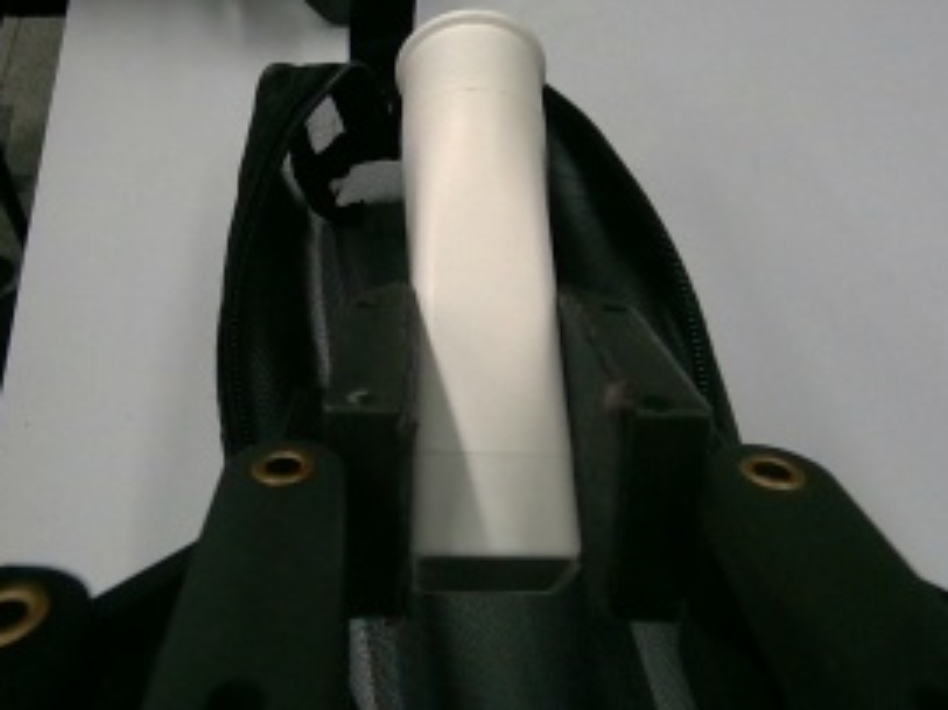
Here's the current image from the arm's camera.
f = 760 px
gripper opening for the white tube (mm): 19
